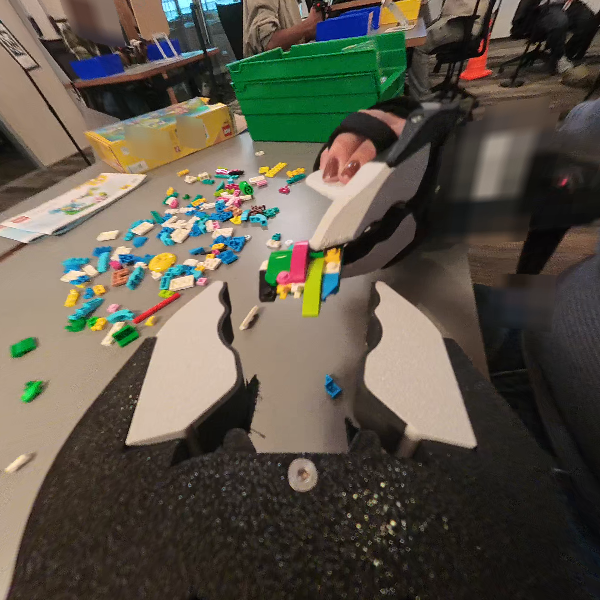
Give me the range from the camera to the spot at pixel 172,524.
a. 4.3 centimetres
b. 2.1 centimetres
a
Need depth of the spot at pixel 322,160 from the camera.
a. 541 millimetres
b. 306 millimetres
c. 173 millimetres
c
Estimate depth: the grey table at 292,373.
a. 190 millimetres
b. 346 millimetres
a
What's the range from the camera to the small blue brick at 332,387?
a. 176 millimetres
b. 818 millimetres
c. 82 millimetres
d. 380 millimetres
a
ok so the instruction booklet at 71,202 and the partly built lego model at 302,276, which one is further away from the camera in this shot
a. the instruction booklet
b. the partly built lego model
a
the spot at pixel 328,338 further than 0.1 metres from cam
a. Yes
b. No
a
